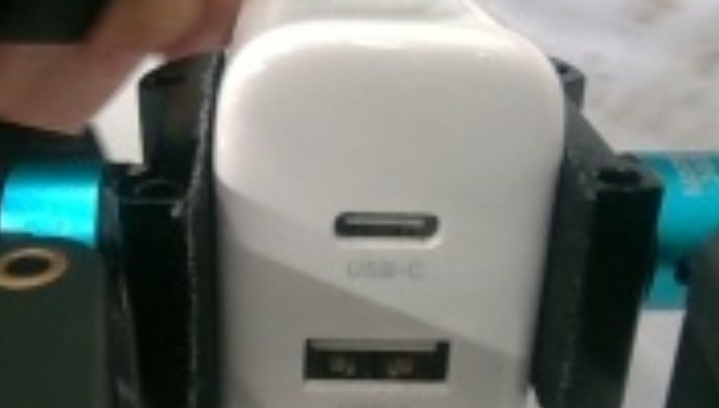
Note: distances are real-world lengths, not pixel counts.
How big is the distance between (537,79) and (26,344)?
0.165 feet

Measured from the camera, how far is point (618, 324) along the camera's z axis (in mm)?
89

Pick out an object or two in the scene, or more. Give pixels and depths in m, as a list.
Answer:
- white USB charger (381, 234): 0.087 m

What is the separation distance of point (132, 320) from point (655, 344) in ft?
0.45

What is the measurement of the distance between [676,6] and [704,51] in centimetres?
1.9

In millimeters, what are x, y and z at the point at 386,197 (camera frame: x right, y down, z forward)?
(2, -1, 86)

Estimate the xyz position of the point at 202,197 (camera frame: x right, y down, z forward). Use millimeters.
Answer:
(-15, -1, 84)

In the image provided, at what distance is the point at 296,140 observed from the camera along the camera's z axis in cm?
8.3

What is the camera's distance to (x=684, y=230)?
90mm

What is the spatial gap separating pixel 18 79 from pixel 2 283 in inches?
4.74

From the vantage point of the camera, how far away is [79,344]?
63mm

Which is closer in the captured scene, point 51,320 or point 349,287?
point 51,320

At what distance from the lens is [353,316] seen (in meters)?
0.09

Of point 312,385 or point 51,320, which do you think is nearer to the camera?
point 51,320

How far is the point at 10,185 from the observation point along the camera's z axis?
3.41 inches

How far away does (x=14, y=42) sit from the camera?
0.17 metres

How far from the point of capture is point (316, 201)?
8.5 centimetres
